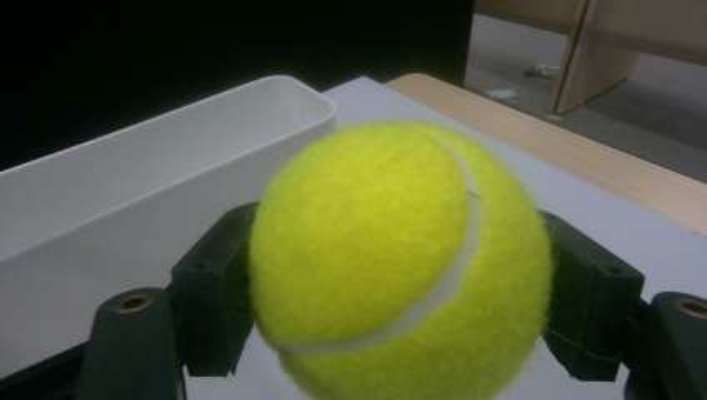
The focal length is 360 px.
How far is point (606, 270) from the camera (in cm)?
6.9
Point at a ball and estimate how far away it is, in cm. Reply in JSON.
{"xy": [401, 265], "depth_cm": 6.1}
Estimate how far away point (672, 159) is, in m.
1.390
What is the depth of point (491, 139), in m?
0.386
